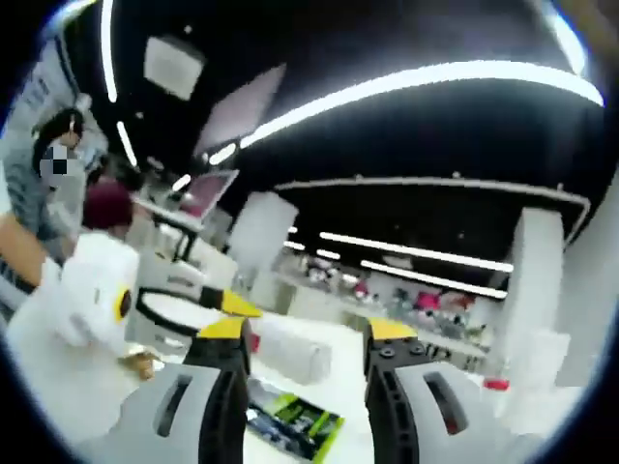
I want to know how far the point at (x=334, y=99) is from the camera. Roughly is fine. 170 centimeters.
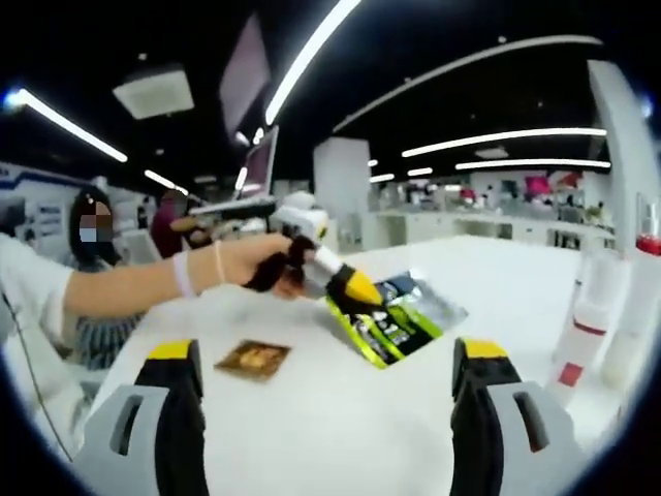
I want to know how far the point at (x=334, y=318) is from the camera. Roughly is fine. 28 centimeters.
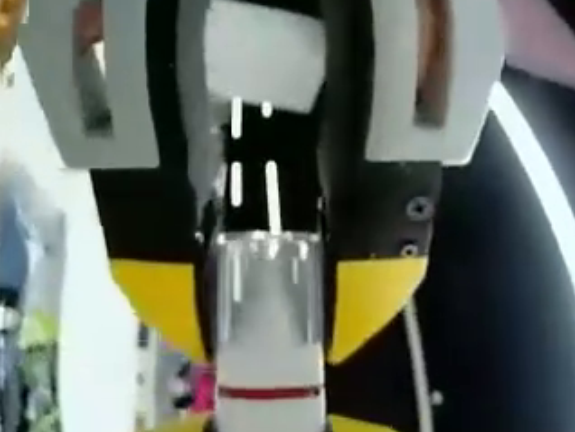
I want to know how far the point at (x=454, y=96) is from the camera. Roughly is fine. 7 centimeters.
